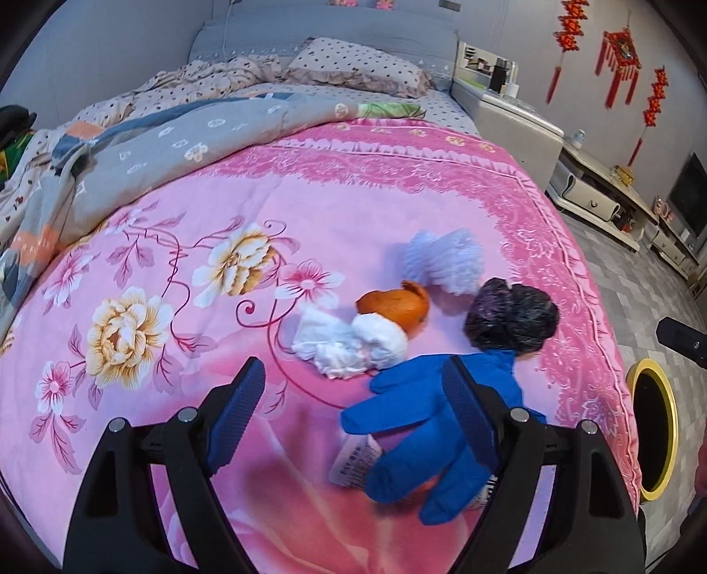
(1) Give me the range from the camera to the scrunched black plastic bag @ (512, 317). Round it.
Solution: 19 centimetres
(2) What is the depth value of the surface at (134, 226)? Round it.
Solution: 27 centimetres
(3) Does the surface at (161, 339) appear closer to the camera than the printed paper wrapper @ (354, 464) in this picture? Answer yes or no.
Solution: no
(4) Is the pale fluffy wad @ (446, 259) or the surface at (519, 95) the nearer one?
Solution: the pale fluffy wad @ (446, 259)
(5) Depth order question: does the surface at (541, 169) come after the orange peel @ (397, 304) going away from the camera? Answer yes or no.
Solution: yes
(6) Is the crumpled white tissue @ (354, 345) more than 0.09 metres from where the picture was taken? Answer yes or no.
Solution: yes
